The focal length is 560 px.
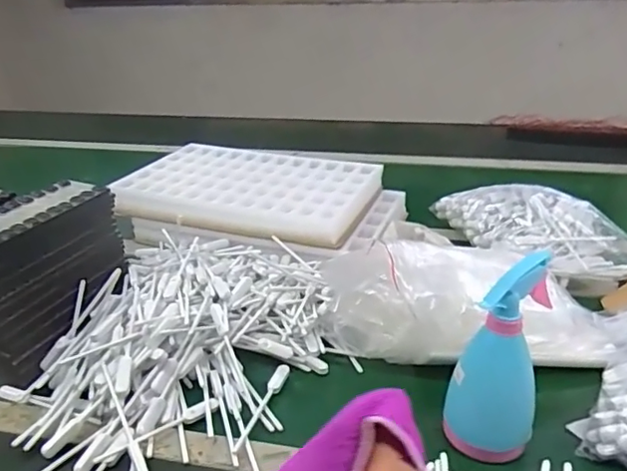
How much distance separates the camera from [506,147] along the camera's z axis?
140.6 cm

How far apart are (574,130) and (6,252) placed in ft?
4.060

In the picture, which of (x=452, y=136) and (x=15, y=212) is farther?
(x=452, y=136)

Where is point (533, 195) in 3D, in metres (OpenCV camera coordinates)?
(0.328, -0.060, 0.852)

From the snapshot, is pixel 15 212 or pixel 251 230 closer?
pixel 15 212

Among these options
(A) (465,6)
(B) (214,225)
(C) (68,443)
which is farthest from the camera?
(A) (465,6)

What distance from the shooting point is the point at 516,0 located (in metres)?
2.091

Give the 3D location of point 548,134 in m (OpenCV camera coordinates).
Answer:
(0.562, -0.242, 1.368)

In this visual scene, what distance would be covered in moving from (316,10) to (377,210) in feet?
5.092

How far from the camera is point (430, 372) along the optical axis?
0.663 m

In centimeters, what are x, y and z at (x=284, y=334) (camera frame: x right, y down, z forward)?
(-3.5, 12.1, 67.7)

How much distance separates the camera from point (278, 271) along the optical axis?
785 mm

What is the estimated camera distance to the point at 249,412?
23.71 inches

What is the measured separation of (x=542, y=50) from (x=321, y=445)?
7.091ft

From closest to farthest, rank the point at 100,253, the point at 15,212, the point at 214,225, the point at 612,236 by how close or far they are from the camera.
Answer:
the point at 15,212 → the point at 100,253 → the point at 612,236 → the point at 214,225

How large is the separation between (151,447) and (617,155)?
1.174 m

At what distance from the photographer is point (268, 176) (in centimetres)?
97.6

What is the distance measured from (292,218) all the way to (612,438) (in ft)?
1.558

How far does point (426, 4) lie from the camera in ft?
7.115

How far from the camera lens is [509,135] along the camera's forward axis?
55.58 inches

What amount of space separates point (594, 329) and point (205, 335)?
45.7 cm

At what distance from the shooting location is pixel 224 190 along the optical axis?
919 millimetres

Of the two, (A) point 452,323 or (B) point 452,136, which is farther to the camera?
(B) point 452,136
